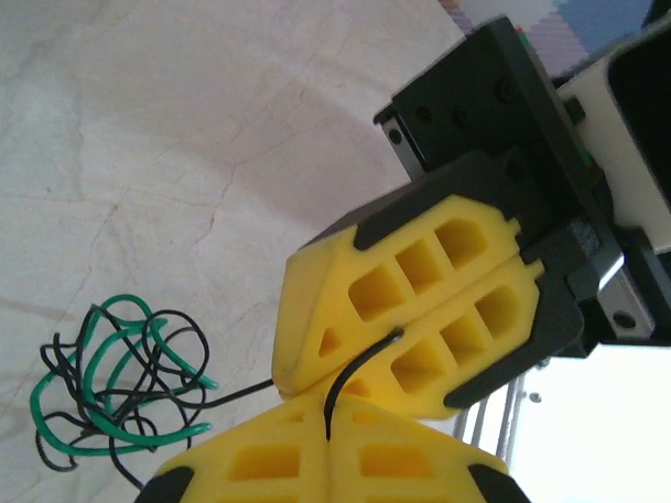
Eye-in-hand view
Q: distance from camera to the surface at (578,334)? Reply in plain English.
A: Estimated at 10.5 centimetres.
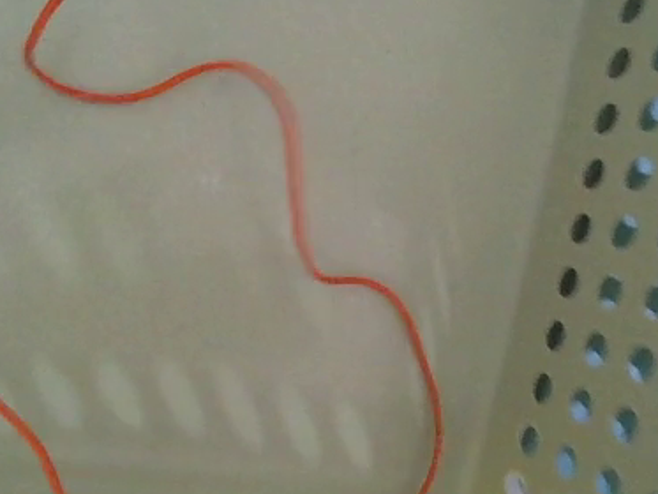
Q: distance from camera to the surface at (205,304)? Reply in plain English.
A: Estimated at 17.5 centimetres.
